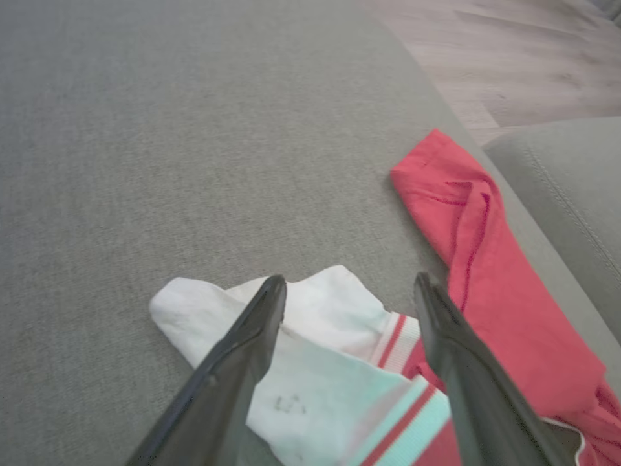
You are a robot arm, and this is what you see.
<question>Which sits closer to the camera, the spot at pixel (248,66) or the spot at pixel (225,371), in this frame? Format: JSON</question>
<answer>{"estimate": "spot at pixel (225,371)"}</answer>
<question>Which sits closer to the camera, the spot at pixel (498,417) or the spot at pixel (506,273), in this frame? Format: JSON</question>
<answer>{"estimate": "spot at pixel (498,417)"}</answer>
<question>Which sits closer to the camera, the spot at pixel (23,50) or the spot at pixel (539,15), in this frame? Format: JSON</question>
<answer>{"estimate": "spot at pixel (23,50)"}</answer>
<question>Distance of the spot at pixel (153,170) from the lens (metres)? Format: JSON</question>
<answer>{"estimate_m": 0.198}</answer>
